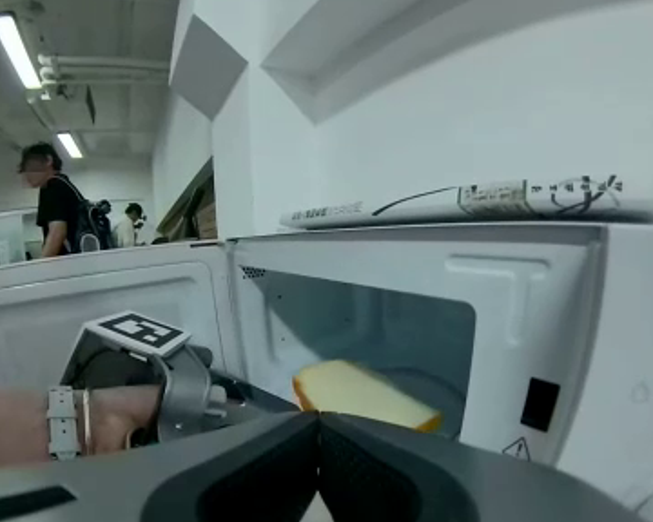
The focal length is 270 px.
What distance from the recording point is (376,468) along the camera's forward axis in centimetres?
6.7

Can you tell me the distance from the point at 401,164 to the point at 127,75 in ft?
11.043

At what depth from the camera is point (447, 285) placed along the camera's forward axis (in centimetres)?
11.3

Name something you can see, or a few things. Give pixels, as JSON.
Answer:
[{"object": "yellow slab", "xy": [365, 394]}]

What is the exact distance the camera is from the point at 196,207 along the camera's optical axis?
1224mm

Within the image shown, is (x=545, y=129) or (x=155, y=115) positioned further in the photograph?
(x=155, y=115)

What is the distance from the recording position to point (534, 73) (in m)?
0.309

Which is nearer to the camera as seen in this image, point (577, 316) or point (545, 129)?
point (577, 316)

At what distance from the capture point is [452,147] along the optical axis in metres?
0.441

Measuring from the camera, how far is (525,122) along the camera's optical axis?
337mm

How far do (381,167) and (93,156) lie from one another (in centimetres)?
599.5

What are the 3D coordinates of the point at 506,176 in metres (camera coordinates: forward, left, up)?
(0.374, -0.277, 0.134)

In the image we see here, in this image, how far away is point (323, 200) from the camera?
754 mm

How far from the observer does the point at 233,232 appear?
0.828 metres

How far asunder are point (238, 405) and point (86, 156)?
20.508 ft

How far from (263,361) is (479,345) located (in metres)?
0.308

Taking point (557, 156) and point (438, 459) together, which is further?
point (557, 156)

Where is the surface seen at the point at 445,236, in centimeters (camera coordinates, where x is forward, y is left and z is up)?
(11.1, -5.0, 1.1)
